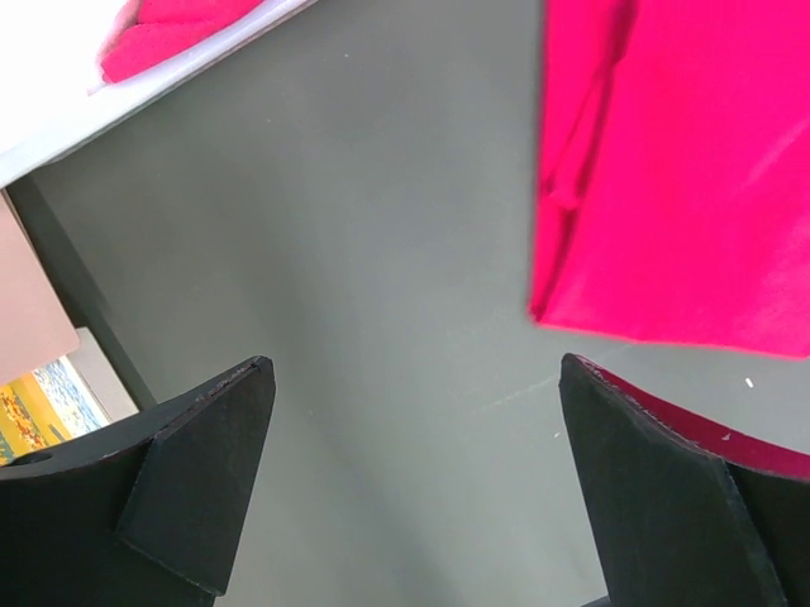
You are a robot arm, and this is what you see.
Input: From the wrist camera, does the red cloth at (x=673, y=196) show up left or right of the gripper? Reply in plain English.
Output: For the red cloth at (x=673, y=196), it's right.
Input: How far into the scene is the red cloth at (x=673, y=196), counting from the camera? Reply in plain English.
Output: 31.4 cm, roughly.
